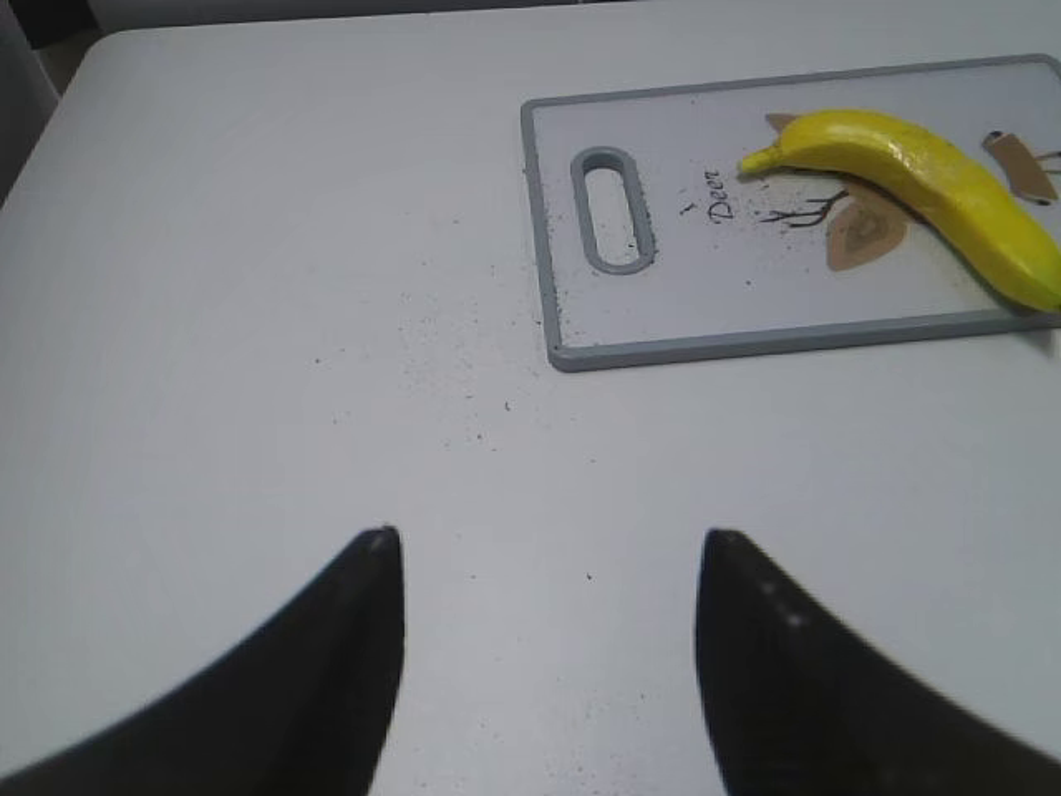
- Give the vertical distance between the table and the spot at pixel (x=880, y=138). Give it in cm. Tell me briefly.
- Its height is 3.6 centimetres.
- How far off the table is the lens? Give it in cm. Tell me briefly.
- The camera is at 33.6 centimetres.
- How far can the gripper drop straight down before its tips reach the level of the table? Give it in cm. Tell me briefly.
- I'd estimate 22.0 centimetres.
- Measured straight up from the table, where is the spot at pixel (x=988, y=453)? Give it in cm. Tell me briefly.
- It's 0.0 centimetres up.
